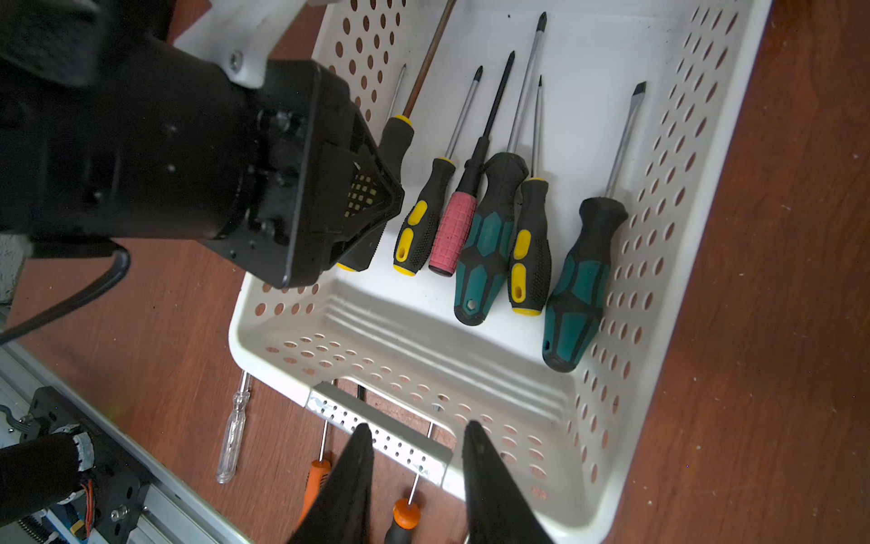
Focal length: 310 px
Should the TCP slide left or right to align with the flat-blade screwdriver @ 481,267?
right
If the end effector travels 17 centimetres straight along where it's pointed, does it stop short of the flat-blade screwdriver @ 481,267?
no
